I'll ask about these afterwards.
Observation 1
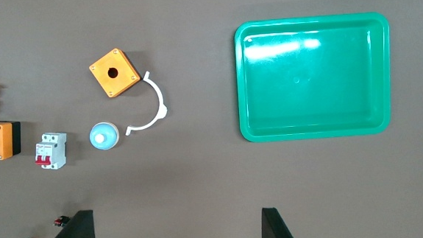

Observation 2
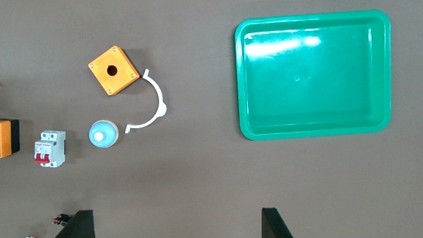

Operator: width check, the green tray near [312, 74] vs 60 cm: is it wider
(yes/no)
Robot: no
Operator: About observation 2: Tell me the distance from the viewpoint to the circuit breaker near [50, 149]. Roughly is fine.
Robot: 60 cm
